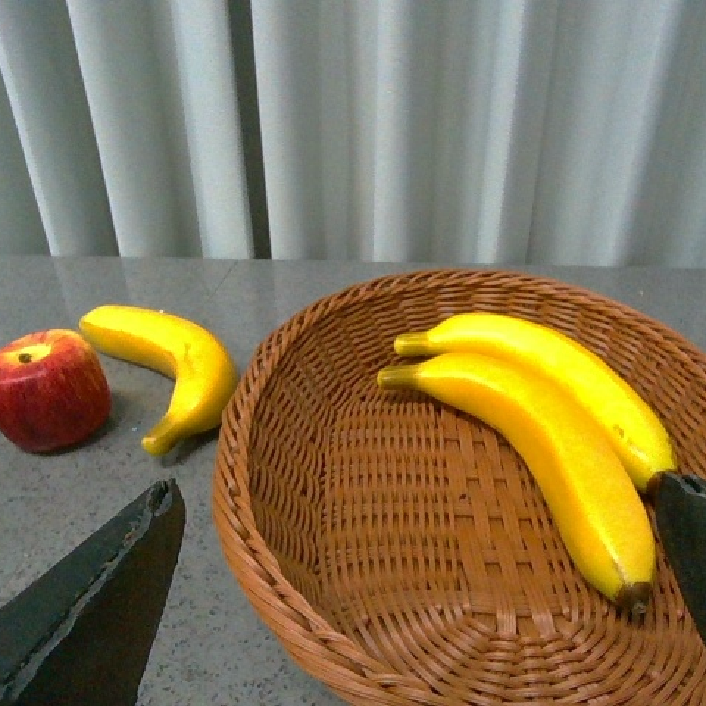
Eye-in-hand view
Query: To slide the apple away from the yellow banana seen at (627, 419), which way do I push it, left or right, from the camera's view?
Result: Left.
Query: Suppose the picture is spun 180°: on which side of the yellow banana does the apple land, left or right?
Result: Right.
